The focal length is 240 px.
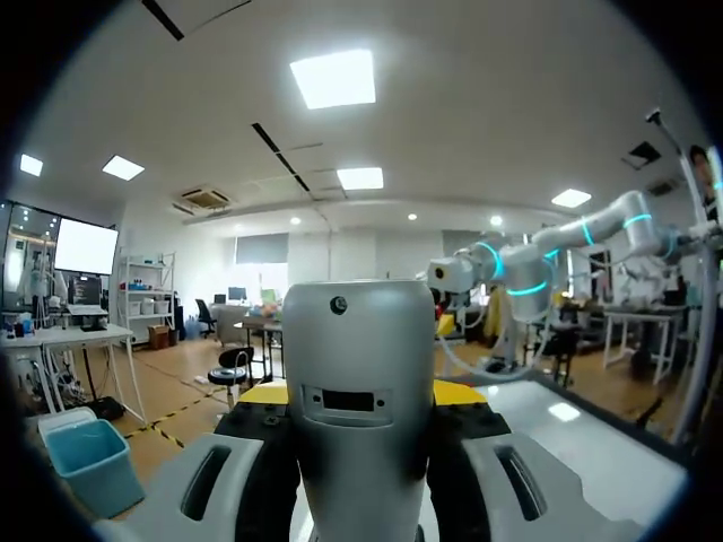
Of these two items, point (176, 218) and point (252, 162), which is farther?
point (176, 218)

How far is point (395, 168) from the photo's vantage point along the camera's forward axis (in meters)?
2.897

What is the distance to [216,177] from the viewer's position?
265.2cm

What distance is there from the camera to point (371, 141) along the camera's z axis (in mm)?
2299

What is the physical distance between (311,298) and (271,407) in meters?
0.046

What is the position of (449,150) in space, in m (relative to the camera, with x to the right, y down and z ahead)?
(0.954, -1.505, 2.392)

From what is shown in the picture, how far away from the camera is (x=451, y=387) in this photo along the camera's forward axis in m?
0.089

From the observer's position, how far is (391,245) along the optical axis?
4834 millimetres

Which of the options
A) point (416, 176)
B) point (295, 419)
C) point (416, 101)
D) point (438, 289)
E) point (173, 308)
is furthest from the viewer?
point (173, 308)

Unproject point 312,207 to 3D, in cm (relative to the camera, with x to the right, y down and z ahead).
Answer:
(-95.2, -125.4, 394.7)

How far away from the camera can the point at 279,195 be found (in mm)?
3624

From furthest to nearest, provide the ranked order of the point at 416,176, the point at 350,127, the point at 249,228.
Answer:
1. the point at 249,228
2. the point at 416,176
3. the point at 350,127

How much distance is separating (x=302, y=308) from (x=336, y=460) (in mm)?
54

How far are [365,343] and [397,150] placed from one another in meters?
2.867

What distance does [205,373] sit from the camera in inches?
90.18

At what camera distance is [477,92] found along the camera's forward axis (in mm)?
1379

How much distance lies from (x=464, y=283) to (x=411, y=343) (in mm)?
414

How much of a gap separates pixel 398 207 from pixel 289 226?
7.448ft

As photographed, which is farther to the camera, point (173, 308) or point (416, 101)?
point (173, 308)

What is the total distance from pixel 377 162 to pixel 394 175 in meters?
0.448

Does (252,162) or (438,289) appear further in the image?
(252,162)

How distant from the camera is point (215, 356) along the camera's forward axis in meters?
3.020

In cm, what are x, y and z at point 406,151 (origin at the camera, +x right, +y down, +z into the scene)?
(45.3, -149.4, 249.4)
